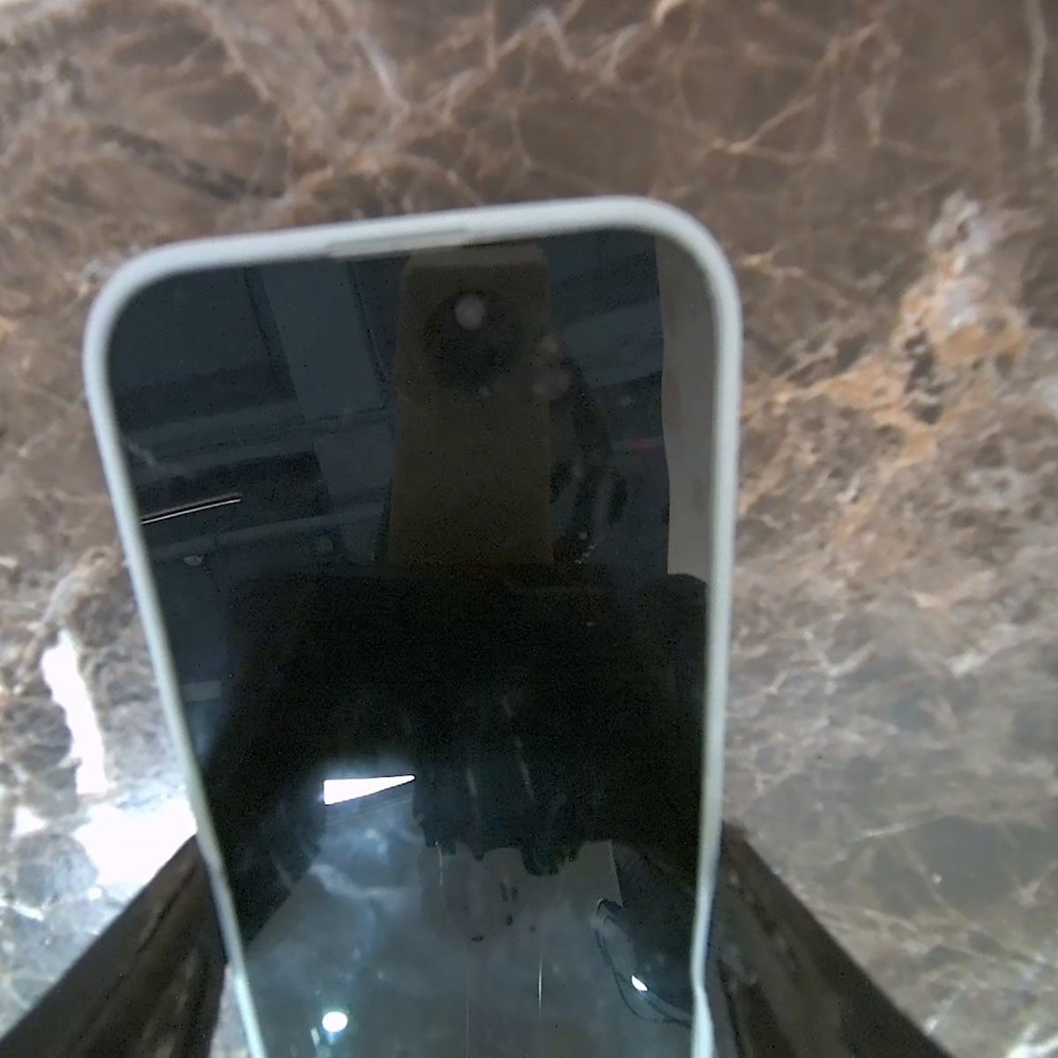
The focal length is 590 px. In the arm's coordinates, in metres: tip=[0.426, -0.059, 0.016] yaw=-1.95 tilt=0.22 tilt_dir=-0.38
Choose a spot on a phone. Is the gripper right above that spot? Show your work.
Phone: at (398, 718)
Going straight down, the gripper lands at: (458, 864)
Gap right in the picture: about -0.009 m
Gap up in the picture: about 0.030 m
Picture right, in the arm's axes = (cos(yaw), sin(yaw)) = (cos(-1.95), sin(-1.95)) = (-0.370, -0.929)
Picture up, in the arm's axes = (-sin(yaw), cos(yaw)) = (0.929, -0.370)
Move = gap right * picture right + gap up * picture up = -0.009 * (-0.370, -0.929) + 0.030 * (0.929, -0.370) = (0.031, -0.003) m
Goal = tip + move = (0.426, -0.059) + (0.031, -0.003) = (0.457, -0.062) m
Distance to move = sqrt(0.031^2 + (-0.003)^2) = 0.031 m
Lined up (within 0.02 m)? 0.031 >= 0.02, so no
